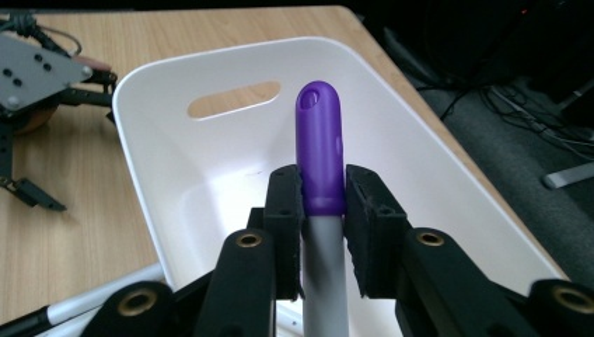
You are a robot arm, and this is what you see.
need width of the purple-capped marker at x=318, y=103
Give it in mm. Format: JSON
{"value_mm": 17}
